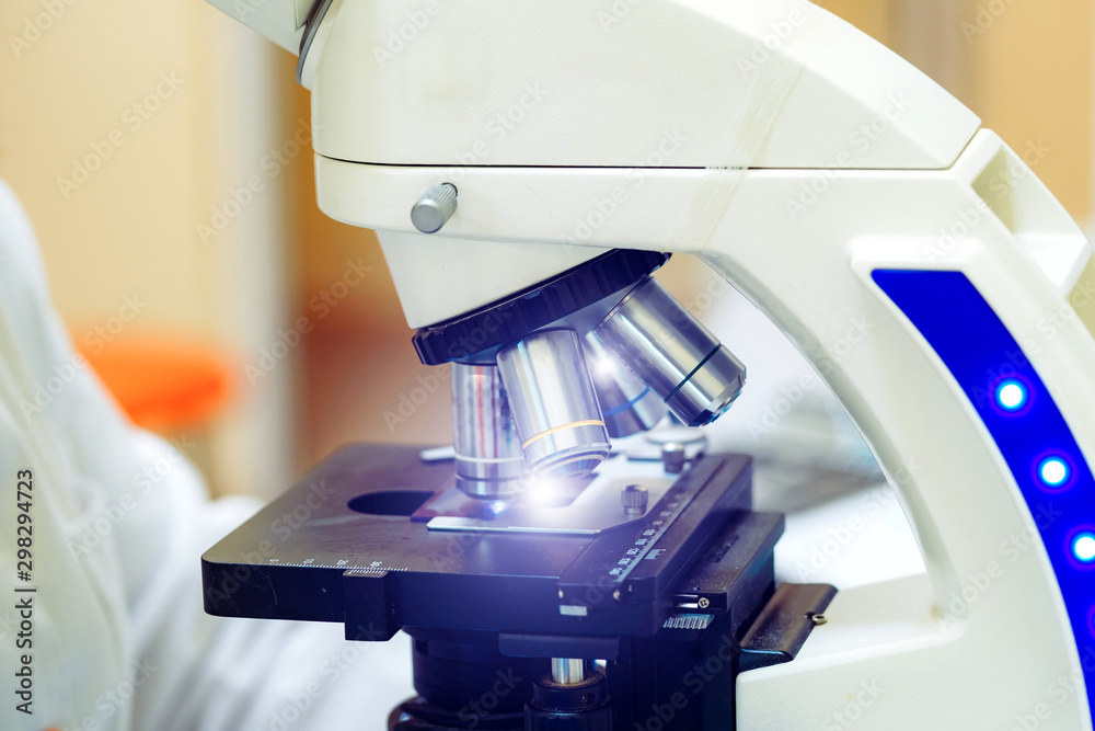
Q1. What distance is pixel (810, 104) from the camera at? Use centimetres. Format: JSON
A1. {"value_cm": 41}

Q2. How far into the scene is the metal objective lens barrel at (672, 354), counting from the camera? Use centimetres. Format: JSON
A2. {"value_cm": 44}

Q3. I'd like the distance from the camera to the microscope stage at (486, 572). Use centimetres. Format: JSON
A3. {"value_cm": 44}

Q4. Can you tell how far the orange band on objective at (563, 427) is from the camera? Use centimetres. Format: JSON
A4. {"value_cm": 43}

Q5. If I'm looking through this camera, how far away is pixel (517, 92)? Use centimetres. Format: JSON
A5. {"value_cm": 41}

